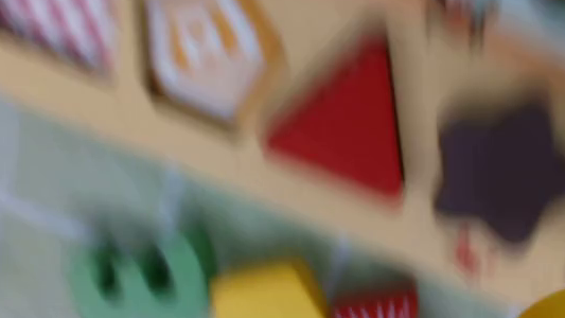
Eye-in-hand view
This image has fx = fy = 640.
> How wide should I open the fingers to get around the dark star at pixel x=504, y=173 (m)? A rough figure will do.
Around 0.03 meters
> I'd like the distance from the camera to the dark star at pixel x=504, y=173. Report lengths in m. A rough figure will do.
Around 0.16 meters
